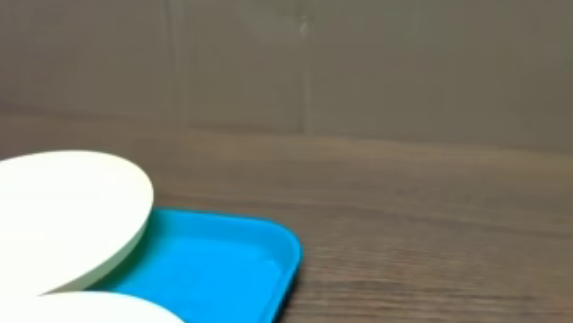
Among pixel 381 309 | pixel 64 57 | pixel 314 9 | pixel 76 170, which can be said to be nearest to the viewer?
pixel 381 309

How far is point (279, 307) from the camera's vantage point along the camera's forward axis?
1.257ft

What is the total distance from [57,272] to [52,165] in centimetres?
12.5

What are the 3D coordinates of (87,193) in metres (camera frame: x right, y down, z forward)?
(-0.159, 0.026, 0.499)

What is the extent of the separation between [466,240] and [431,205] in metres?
0.06

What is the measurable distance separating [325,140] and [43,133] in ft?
1.03

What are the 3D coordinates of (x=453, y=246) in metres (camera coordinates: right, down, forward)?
(0.131, 0.066, 0.430)

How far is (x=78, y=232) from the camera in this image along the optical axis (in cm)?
46.8

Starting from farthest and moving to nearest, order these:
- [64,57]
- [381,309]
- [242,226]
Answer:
1. [64,57]
2. [242,226]
3. [381,309]

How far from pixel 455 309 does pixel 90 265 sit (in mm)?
241

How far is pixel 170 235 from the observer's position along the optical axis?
46.5cm

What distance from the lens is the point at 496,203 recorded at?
1.587ft

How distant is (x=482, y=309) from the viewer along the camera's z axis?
36.3cm

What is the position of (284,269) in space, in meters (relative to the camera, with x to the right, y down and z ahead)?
(0.001, 0.076, 0.410)

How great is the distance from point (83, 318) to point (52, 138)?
0.35 metres

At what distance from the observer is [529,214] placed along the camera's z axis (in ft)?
1.52

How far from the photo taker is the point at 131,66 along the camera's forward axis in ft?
2.24

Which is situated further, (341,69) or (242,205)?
(341,69)

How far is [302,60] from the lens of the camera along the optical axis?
0.62m

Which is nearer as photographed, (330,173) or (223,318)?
(223,318)

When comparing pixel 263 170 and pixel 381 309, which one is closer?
pixel 381 309

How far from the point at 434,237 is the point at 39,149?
0.43m

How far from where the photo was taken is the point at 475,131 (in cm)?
59.3
